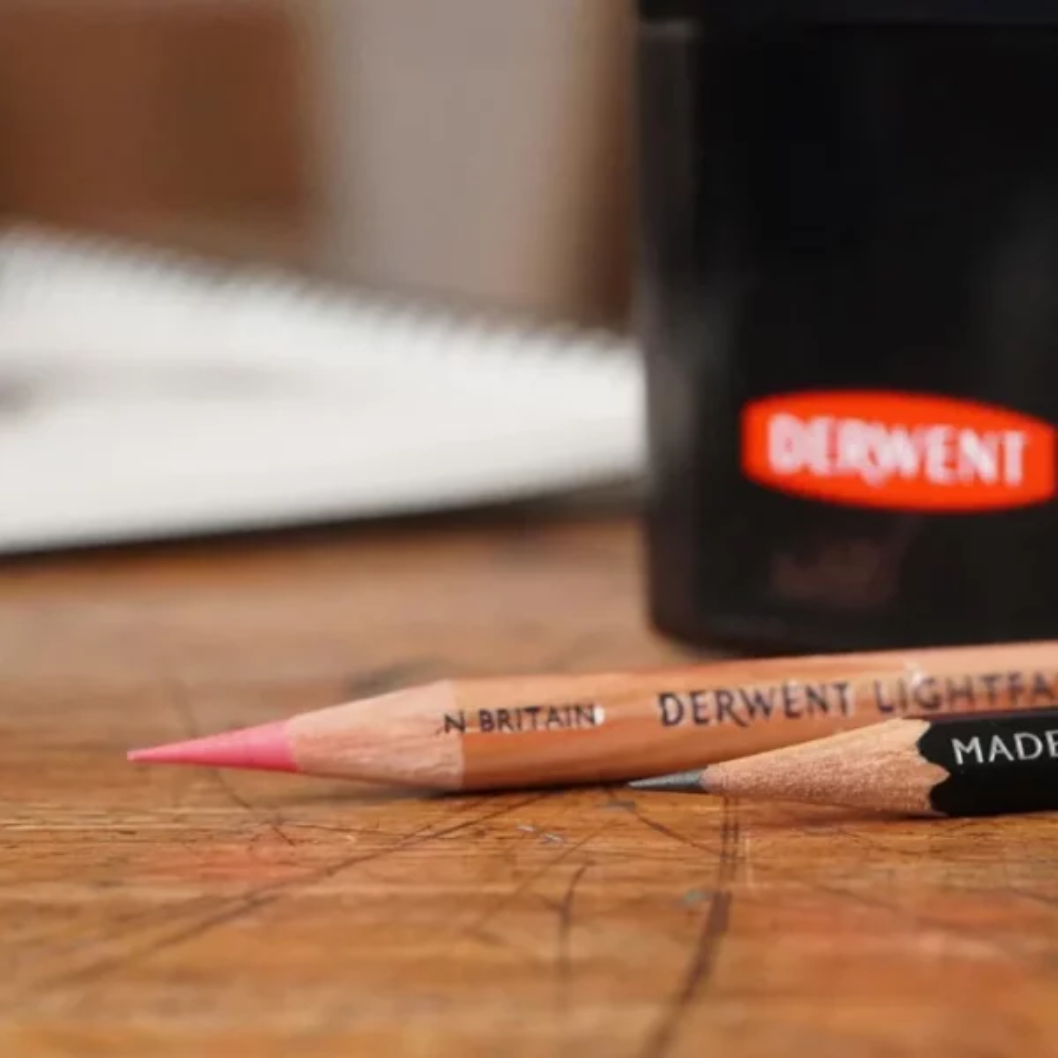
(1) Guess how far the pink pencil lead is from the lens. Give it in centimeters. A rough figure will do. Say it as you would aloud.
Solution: Twenty centimetres.
